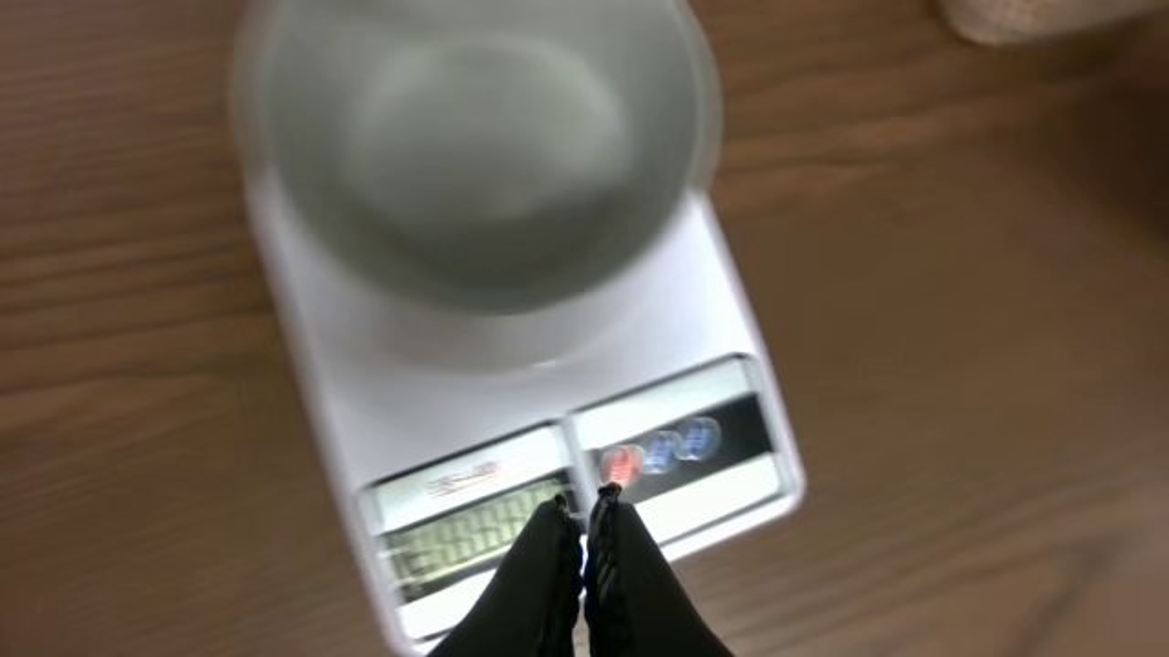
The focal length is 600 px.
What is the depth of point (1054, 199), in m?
0.272
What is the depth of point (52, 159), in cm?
21.8
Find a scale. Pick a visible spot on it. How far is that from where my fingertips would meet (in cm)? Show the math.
Where the fingertips would meet: at (583, 538), depth ≈ 9.5 cm
Scale: at (484, 413), depth ≈ 20.0 cm
Forward = object depth − fingertip depth = 20.0 − 9.5 = 10.5 cm
Right of the fingertips ≈ -3.4 cm
Down from the fingertips ≈ -0.5 cm
Total distance = √(forward² + right² + down²) = √(10.5² + (-3.4)² + (-0.5)²) = 11.0 cm
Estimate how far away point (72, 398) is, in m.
0.206
